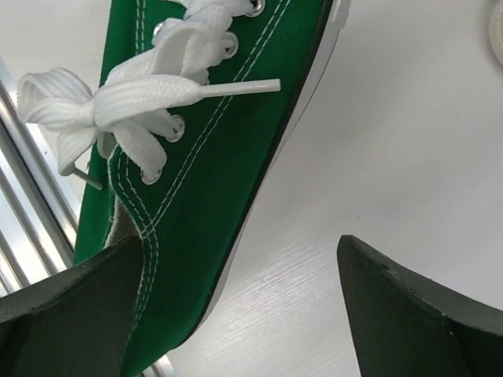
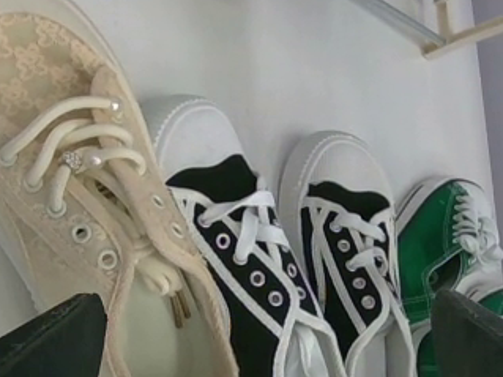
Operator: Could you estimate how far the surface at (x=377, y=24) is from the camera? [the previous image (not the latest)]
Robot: around 35.0 cm
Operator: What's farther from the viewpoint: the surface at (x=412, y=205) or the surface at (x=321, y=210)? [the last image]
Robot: the surface at (x=412, y=205)
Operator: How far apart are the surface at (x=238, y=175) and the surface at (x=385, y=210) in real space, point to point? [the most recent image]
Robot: around 14.3 cm
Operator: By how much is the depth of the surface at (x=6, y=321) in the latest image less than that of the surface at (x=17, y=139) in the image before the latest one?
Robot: 5.6 cm
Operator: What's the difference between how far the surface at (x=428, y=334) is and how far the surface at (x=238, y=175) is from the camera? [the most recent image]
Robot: around 16.3 cm
